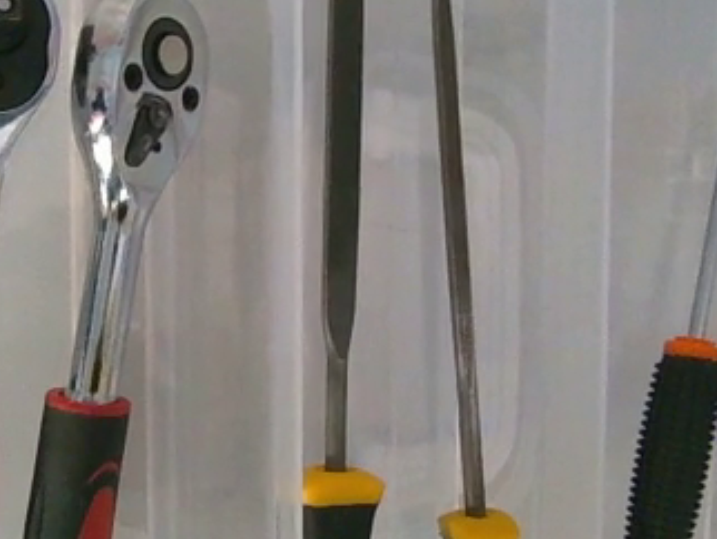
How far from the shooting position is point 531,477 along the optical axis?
30.7cm

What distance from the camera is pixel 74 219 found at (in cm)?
25.2

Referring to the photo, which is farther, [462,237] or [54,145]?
[54,145]

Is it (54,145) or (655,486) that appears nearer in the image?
(655,486)

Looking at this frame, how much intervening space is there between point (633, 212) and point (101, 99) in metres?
0.209

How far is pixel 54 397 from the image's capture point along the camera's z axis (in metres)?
0.172

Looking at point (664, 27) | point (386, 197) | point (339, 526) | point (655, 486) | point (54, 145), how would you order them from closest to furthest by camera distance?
point (339, 526)
point (655, 486)
point (54, 145)
point (386, 197)
point (664, 27)

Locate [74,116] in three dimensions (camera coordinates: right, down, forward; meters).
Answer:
(-0.057, -0.031, 0.170)

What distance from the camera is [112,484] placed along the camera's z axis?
175 mm

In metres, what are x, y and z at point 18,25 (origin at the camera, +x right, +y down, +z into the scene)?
(-0.066, -0.048, 0.164)

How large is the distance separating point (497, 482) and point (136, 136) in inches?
7.40

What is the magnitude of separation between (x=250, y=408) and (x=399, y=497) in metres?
0.060

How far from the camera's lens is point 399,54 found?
0.287 metres

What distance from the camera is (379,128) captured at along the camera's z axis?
0.937 feet

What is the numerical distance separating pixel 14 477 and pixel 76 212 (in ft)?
0.267

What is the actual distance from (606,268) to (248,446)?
0.135 metres

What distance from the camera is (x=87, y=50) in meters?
0.168

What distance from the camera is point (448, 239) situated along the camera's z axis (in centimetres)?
17.2

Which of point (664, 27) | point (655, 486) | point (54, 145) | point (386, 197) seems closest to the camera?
point (655, 486)

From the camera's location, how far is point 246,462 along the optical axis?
27.4 centimetres

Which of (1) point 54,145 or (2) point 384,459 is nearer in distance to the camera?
(1) point 54,145

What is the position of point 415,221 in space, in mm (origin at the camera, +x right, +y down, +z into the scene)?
(18, -15, 291)
